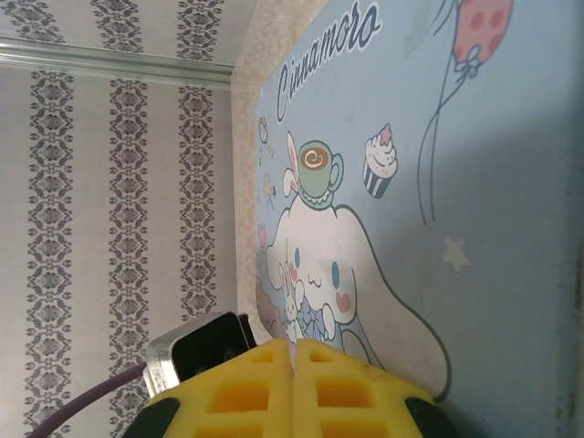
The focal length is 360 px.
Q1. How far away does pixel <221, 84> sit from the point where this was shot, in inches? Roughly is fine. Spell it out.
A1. thirty-one inches

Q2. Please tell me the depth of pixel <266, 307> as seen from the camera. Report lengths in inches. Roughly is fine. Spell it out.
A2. seven inches

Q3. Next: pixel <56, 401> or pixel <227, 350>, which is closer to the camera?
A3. pixel <227, 350>

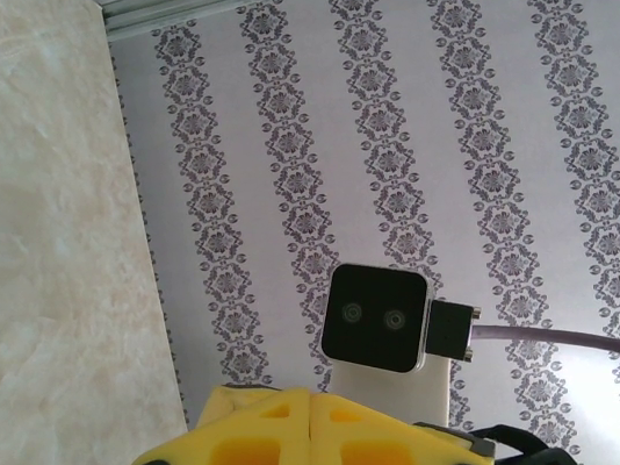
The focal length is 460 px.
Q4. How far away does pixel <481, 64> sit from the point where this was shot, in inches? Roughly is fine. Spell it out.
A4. twenty-six inches

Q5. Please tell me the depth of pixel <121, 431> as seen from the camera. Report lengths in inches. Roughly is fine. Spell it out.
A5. seventeen inches

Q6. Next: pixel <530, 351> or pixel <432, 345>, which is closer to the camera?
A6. pixel <432, 345>

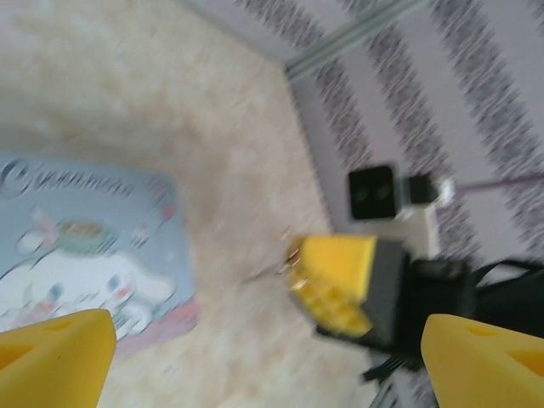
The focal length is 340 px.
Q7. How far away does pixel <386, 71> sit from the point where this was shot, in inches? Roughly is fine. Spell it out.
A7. twenty-eight inches

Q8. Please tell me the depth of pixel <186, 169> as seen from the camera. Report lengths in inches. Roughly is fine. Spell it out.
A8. sixteen inches

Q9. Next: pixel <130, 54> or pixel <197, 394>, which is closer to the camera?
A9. pixel <197, 394>

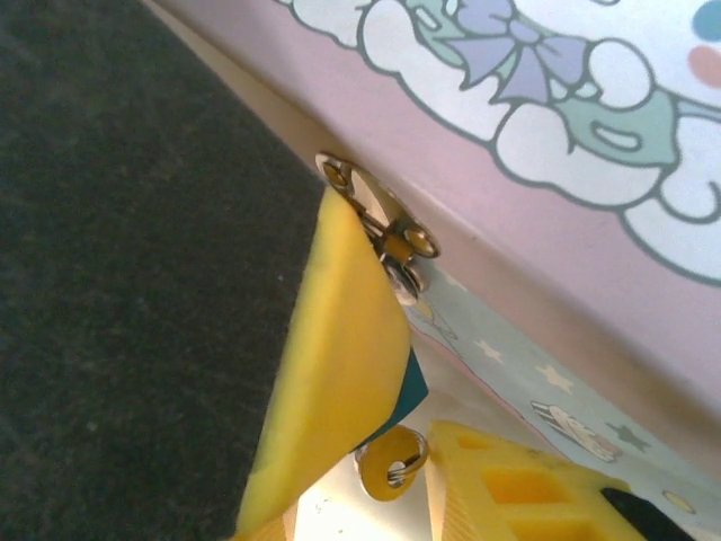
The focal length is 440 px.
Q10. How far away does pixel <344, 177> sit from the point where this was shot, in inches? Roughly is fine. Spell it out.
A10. three inches

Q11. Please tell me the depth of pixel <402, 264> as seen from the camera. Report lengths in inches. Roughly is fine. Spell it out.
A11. three inches

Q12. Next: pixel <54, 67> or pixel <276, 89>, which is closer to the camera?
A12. pixel <54, 67>

